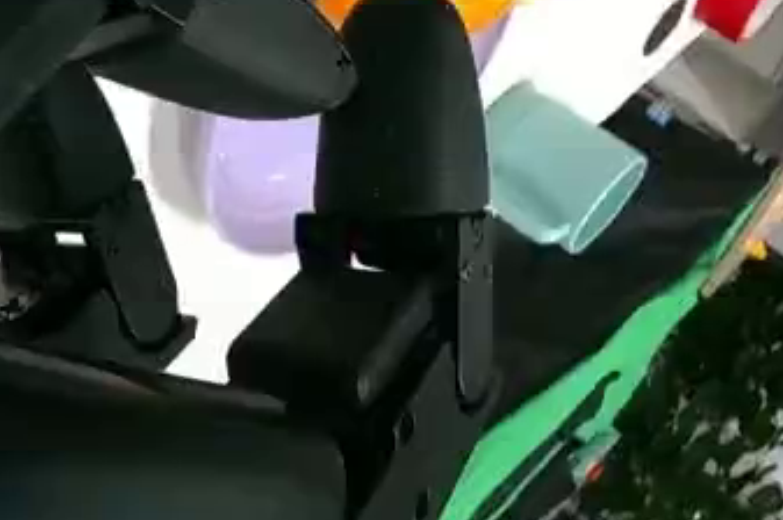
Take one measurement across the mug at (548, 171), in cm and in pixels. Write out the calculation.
Real size ≈ 8.0 cm
Edges: (515, 226), (580, 119)
Apparent size = √((580 - 515)² + (226 - 119)²) = 125 px
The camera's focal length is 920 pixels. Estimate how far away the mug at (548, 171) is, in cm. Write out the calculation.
Depth = focal length · real size / apparent size = 920 · 8.0 / 125 = 58.9 cm
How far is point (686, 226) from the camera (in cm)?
113.3
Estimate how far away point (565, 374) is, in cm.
98.2
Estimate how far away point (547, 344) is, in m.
0.98
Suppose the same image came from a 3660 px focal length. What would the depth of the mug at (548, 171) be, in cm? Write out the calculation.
Depth = focal length · real size / apparent size = 3660 · 8.0 / 125 = 234.2 cm
